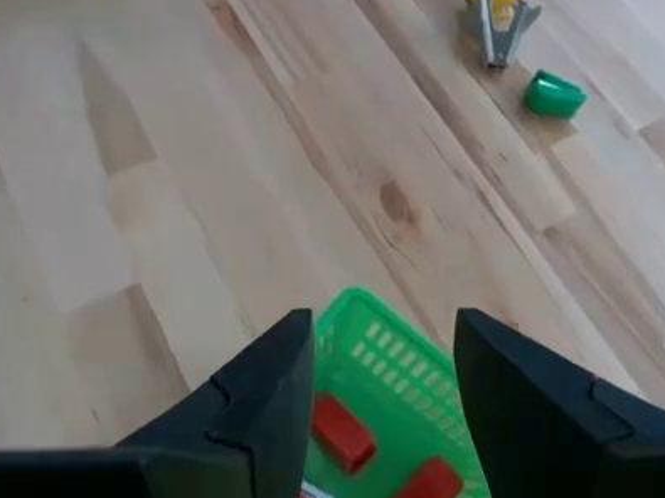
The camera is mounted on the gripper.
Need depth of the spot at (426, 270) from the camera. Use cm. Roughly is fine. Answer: 32 cm
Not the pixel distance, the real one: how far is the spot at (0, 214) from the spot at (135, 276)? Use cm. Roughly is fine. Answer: 8 cm
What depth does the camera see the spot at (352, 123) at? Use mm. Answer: 360 mm
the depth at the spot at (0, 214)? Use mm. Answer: 301 mm
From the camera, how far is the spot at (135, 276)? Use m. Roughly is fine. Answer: 0.30 m
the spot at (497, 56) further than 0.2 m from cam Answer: Yes
